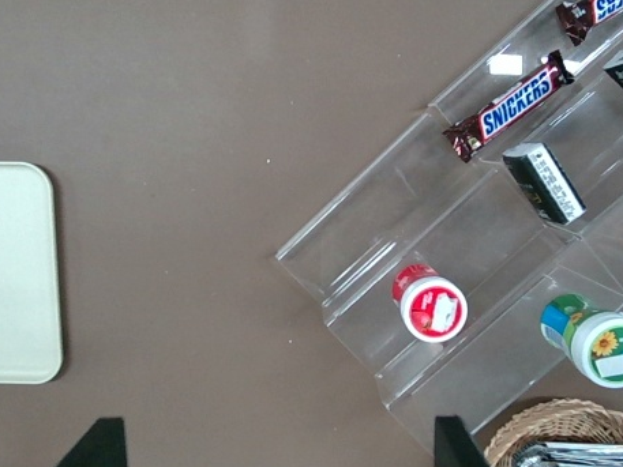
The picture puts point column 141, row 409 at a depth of 64 cm.
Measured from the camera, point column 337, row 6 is 57 cm away.
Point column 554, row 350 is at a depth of 54 cm.
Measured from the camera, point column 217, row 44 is 58 cm away.
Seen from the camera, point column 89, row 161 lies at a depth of 60 cm.
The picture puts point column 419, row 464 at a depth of 64 cm.
